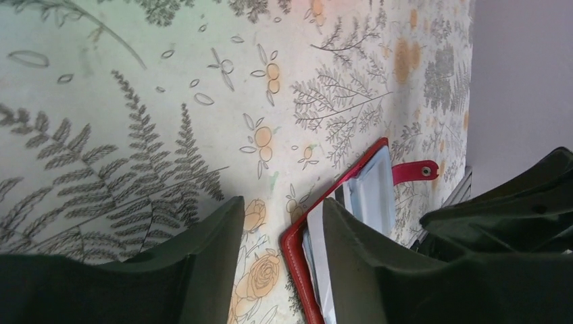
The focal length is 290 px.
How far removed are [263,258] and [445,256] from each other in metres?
0.348

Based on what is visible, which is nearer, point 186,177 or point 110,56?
point 110,56

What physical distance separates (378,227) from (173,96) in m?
0.218

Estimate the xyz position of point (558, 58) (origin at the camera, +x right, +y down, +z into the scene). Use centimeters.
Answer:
(49.5, -19.5, 52.7)

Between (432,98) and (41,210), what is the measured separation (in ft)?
1.390

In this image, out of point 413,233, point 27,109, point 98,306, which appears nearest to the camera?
point 98,306

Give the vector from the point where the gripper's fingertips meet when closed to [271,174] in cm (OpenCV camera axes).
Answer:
(-0.8, -1.3, 1.9)

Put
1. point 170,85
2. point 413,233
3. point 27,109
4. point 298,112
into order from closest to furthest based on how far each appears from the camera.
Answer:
point 27,109 < point 170,85 < point 298,112 < point 413,233

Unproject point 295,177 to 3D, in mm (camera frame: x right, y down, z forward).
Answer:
(5, 8, 186)

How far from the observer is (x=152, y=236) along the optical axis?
11.9cm

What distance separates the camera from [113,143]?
10.5 cm

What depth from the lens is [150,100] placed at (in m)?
0.113

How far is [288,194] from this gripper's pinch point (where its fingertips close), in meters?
0.033

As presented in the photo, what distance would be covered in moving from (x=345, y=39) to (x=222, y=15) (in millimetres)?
111

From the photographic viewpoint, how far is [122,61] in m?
0.104

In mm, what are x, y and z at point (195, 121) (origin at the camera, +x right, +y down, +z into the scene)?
(-41, -19, 128)

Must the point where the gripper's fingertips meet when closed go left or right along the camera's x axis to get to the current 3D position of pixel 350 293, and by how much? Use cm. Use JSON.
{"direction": "right", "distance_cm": 2.1}

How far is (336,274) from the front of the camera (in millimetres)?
111

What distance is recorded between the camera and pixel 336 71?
20.9cm

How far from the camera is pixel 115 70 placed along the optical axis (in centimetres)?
10.3

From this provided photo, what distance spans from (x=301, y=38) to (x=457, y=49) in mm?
412

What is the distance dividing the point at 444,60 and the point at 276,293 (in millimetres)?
404

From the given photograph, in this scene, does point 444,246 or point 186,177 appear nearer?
point 186,177

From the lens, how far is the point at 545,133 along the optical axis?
0.573 metres

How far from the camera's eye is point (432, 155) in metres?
0.423

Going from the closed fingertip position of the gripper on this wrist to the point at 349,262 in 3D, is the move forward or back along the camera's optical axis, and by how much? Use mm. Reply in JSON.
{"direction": "back", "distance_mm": 59}

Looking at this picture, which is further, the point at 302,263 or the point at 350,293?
the point at 302,263
